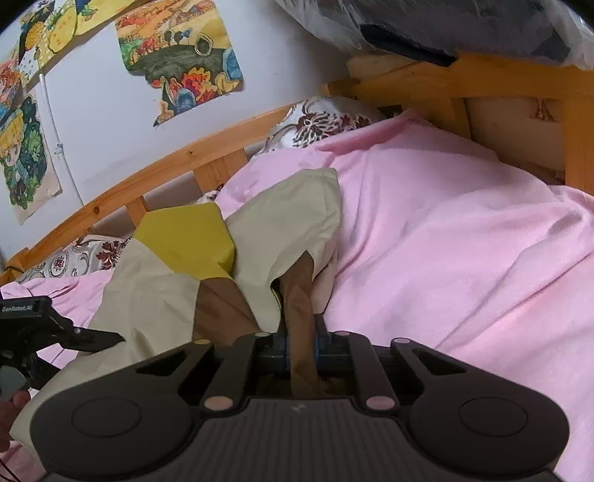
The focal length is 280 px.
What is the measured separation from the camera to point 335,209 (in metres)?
0.20

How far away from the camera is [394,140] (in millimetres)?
294

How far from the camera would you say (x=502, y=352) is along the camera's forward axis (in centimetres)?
8.9

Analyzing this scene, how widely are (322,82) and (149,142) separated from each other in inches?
17.64

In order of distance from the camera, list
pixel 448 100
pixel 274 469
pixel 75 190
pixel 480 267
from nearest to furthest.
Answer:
1. pixel 274 469
2. pixel 480 267
3. pixel 448 100
4. pixel 75 190

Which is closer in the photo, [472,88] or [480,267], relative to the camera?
[480,267]

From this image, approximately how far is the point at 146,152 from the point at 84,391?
68.5 cm

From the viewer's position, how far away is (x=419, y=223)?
178mm

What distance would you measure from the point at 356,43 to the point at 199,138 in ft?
1.46

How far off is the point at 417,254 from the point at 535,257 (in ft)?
0.25

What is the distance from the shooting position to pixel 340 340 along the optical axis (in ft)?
0.31

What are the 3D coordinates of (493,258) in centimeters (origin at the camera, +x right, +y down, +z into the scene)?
(11.1, 0.1, 13.0)

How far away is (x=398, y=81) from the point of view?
1.054 ft

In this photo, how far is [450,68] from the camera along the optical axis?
0.21 m

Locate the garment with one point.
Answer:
(156,293)

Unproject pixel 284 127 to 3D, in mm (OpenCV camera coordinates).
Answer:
(-27, -220, 431)

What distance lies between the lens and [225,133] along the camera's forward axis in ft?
1.73
